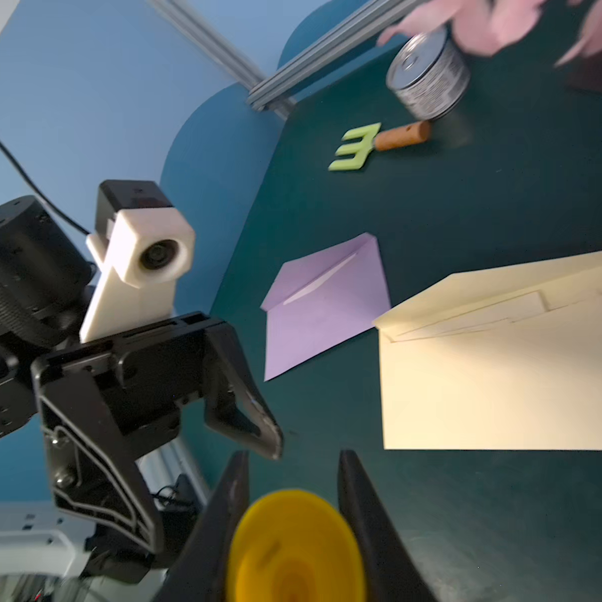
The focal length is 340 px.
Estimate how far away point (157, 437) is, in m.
0.196
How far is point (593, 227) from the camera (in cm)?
25.6
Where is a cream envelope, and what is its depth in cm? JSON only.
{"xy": [559, 354], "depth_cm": 24.2}
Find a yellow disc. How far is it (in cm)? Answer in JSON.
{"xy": [294, 553], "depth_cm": 7.1}
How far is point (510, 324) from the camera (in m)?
0.274
